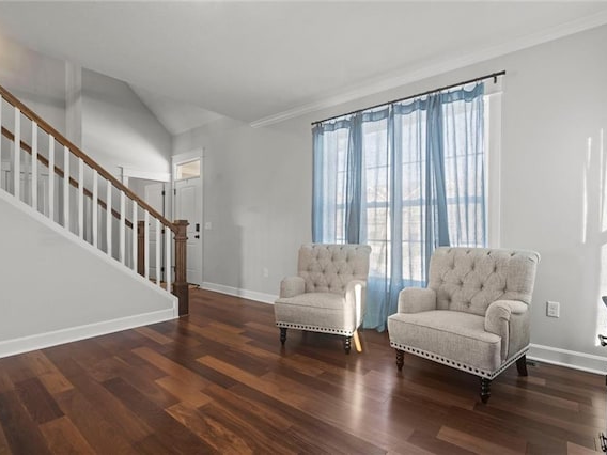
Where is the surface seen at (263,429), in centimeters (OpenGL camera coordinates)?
(-20, -103, -169)

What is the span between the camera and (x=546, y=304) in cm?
258

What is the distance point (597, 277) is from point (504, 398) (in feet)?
3.83

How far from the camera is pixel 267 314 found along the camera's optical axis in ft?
12.9

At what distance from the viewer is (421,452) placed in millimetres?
1526

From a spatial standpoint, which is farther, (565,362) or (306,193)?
(306,193)

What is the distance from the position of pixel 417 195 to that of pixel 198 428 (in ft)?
8.39

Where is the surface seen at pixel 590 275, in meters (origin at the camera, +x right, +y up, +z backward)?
(2.07, -0.34, -2.40)

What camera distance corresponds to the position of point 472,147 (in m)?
2.84

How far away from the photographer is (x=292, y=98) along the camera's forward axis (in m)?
3.92

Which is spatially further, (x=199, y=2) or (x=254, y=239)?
(x=254, y=239)

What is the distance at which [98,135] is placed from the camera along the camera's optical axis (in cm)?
524

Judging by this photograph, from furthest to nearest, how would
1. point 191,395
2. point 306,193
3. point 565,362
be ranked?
point 306,193, point 565,362, point 191,395

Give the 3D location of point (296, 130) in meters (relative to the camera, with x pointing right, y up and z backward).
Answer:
(-0.09, 1.24, -4.25)

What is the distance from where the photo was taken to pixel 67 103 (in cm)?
517

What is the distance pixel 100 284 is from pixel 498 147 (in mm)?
3787

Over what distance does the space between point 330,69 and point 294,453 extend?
121 inches

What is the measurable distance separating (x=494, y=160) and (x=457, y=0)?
49.4 inches

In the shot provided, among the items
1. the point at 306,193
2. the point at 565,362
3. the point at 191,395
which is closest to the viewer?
the point at 191,395

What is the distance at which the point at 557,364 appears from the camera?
2.50 metres

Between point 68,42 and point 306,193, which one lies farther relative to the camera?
point 306,193

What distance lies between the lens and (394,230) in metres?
3.27

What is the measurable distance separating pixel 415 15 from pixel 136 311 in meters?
3.62
